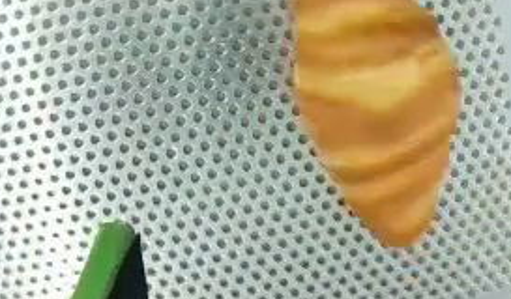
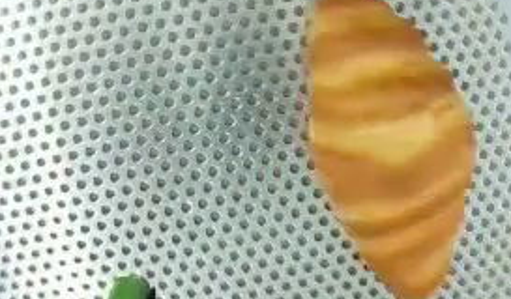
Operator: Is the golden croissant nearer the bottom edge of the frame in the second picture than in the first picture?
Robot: yes
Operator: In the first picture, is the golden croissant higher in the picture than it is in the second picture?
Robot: yes
